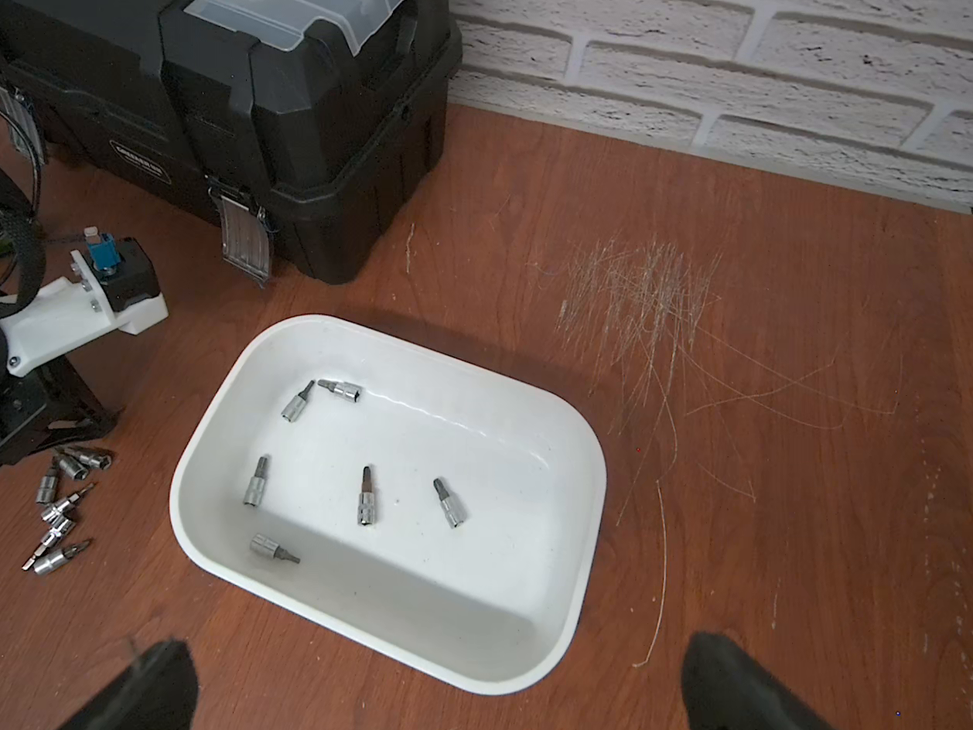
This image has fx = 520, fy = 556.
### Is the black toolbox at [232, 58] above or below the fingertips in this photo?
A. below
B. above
B

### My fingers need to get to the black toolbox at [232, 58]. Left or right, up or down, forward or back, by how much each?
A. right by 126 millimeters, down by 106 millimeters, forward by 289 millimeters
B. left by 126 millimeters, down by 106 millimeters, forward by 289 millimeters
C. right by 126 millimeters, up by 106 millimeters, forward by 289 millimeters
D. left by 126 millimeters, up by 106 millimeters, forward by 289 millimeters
D

